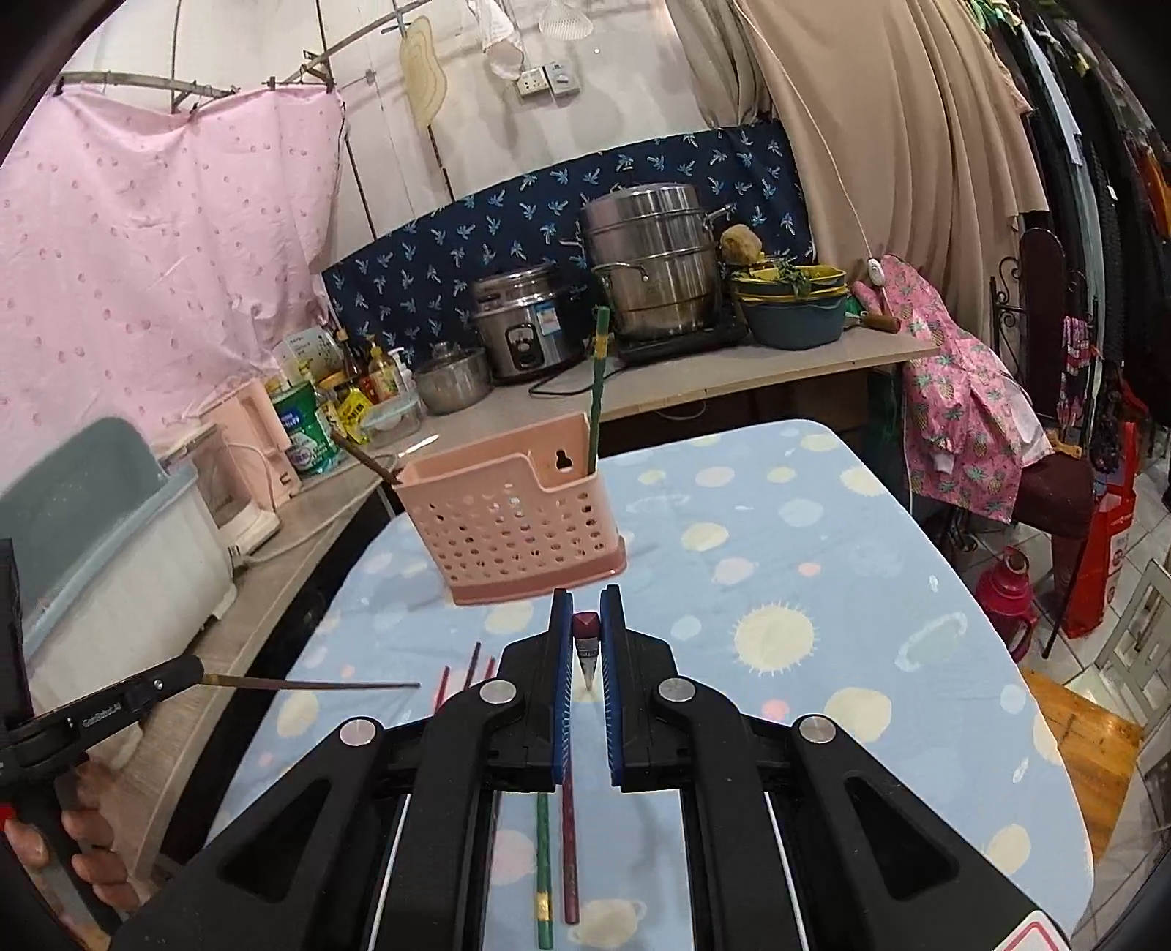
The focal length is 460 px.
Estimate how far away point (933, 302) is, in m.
0.769
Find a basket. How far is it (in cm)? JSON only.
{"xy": [510, 516], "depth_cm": 39.6}
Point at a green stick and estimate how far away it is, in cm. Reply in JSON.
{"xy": [599, 351], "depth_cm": 32.6}
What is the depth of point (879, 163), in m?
0.770
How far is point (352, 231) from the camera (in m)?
1.151
